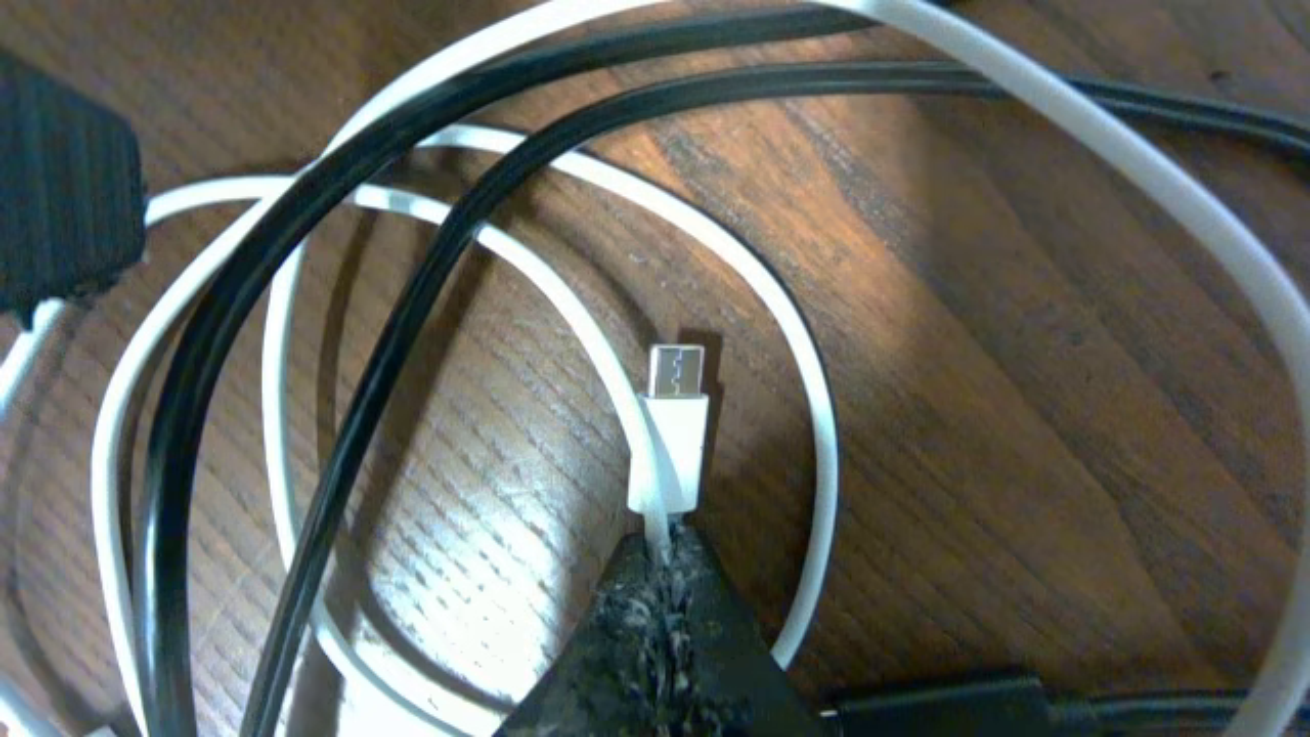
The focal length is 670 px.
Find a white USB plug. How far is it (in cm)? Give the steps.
Location: (676, 406)
Endpoints: (673, 344), (673, 512)
Span in the image = 512 - 344 = 168 px
True span: about 2.4 cm
Depth = focal length * true span / span in the image = 670 * 2.4 / 168 = 9.6 cm
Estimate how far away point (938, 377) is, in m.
0.094
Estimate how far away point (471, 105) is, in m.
0.094
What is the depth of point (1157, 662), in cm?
9.2
